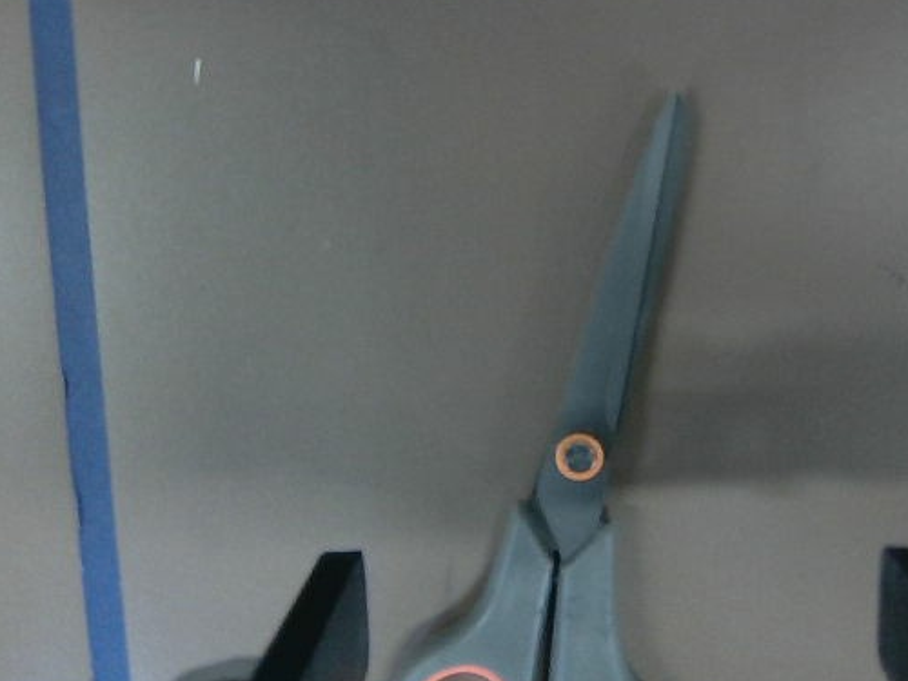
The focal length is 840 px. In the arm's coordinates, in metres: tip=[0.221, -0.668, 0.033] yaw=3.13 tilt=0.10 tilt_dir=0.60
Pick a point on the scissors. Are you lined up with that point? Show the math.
Scissors: at (536, 638)
Where the gripper would land: (617, 489)
Gap right in the image: about -0.019 m
Gap up in the image: about -0.032 m
Image right, in the arm's axes = (cos(yaw), sin(yaw)) = (cos(3.13), sin(3.13)) = (-1.000, 0.012)
Image up, in the arm's axes = (-sin(yaw), cos(yaw)) = (-0.012, -1.000)
Move = gap right * image right + gap up * image up = -0.019 * (-1.000, 0.012) + (-0.032) * (-0.012, -1.000) = (0.019, 0.032) m
Goal = tip + move = (0.221, -0.668) + (0.019, 0.032) = (0.240, -0.636) m
Distance to move = sqrt(0.019^2 + 0.032^2) = 0.037 m
Lined up (within 0.02 m)? 0.037 >= 0.02, so no
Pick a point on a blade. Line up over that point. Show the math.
Blade: at (569, 505)
Where the gripper would land: (617, 489)
Gap right in the image: about -0.011 m
Gap up in the image: about -0.001 m
Image right, in the arm's axes = (cos(yaw), sin(yaw)) = (cos(3.13), sin(3.13)) = (-1.000, 0.012)
Image up, in the arm's axes = (-sin(yaw), cos(yaw)) = (-0.012, -1.000)
Move = gap right * image right + gap up * image up = -0.011 * (-1.000, 0.012) + (-0.001) * (-0.012, -1.000) = (0.011, 0.001) m
Goal = tip + move = (0.221, -0.668) + (0.011, 0.001) = (0.232, -0.667) m
Distance to move = sqrt(0.011^2 + 0.001^2) = 0.011 m
Already lined up (within 0.02 m)? 0.011 < 0.02, so yes
